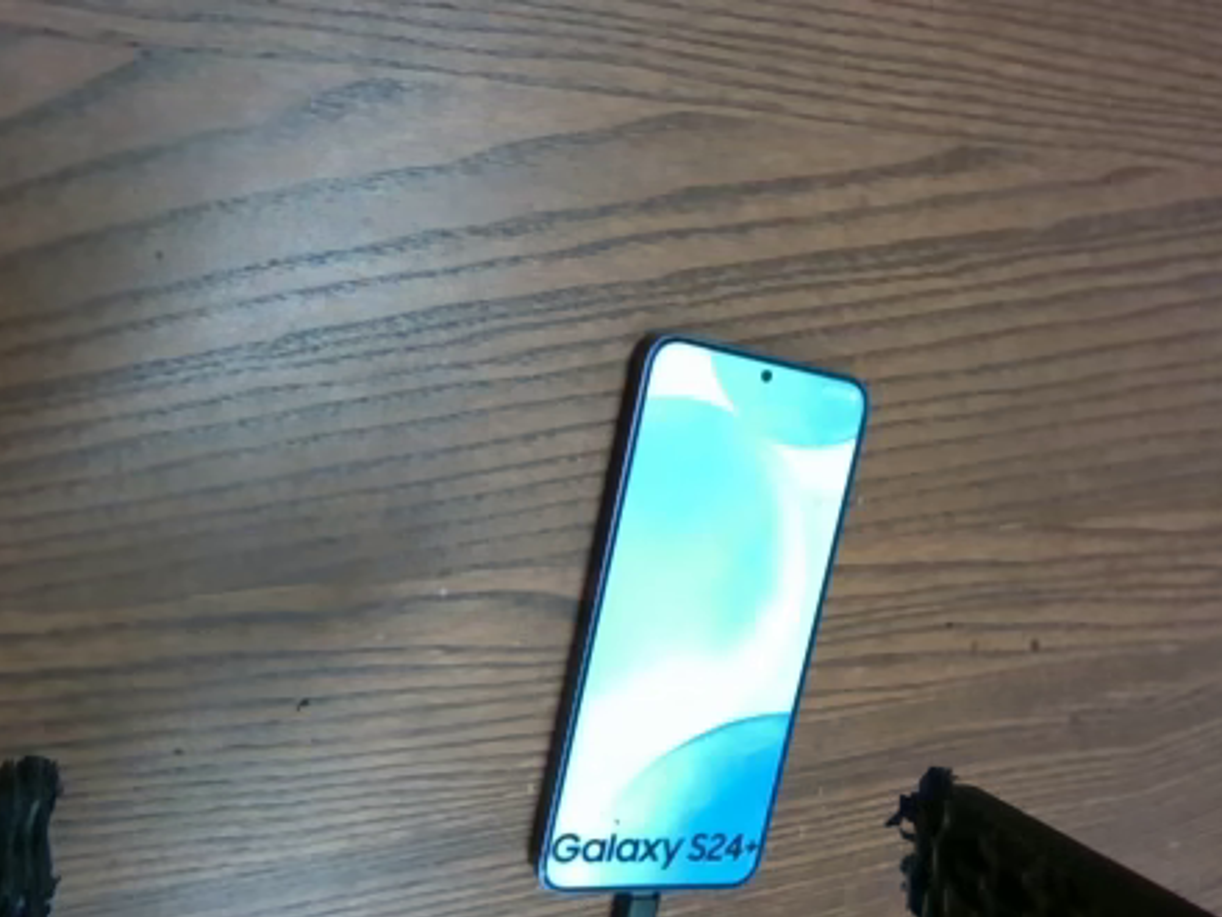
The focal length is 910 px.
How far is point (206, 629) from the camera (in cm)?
21.4
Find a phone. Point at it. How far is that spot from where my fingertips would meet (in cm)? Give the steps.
Where the fingertips would meet: pixel (481, 822), depth: about 9.5 cm
Phone: pixel (745, 420), depth: about 24.6 cm
Ahead = object depth - fingertip depth = 24.6 - 9.5 = 15.1 cm
Right of the fingertips: about 7.0 cm
Down from the fingertips: about -5.6 cm
Straight-line distance = sqrt(ahead^2 + right^2 + down^2) = sqrt(15.1^2 + 7.0^2 + (-5.6)^2) = 17.6 cm
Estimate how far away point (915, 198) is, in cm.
26.4
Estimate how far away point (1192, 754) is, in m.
0.362
